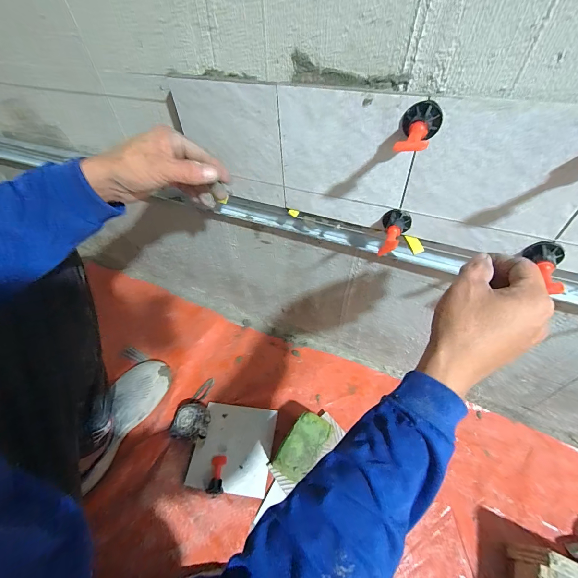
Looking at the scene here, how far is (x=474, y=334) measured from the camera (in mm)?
219

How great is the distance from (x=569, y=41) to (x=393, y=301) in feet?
1.127

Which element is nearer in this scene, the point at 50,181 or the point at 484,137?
the point at 484,137

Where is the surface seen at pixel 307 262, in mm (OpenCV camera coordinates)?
(32, -46, 520)

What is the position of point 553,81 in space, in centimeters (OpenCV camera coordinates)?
(20.7, -16.2, 23.2)

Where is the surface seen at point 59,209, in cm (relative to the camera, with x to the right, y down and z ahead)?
(-24.3, -8.4, 31.5)

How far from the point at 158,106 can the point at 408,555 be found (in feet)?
2.529

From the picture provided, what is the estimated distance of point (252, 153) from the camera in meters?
0.378

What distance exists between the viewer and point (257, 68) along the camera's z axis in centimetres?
32.3

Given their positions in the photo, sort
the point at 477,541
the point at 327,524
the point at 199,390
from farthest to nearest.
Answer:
the point at 199,390 > the point at 477,541 > the point at 327,524

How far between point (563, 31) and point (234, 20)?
0.919 ft

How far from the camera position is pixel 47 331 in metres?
0.404

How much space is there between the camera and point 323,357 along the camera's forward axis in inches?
26.88

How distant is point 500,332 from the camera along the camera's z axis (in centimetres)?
21.7

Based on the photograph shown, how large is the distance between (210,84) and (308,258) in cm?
28.0

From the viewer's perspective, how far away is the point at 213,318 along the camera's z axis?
75.9 centimetres

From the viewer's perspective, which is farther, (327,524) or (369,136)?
(369,136)

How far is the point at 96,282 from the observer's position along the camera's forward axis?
0.900 m

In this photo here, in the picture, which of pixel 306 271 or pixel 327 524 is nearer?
pixel 327 524

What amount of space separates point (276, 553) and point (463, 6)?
16.83 inches

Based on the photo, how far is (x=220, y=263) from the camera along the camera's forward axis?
64.8cm

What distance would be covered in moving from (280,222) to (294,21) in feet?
0.795

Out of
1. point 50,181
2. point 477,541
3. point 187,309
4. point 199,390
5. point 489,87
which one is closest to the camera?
point 489,87
